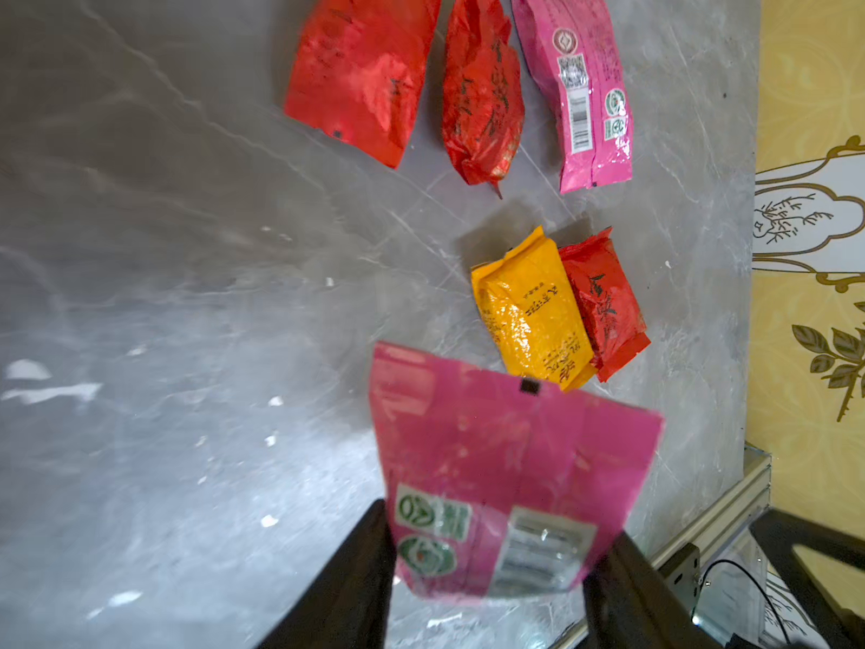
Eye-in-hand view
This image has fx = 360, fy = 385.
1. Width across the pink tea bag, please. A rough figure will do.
I'd estimate 48 millimeters.
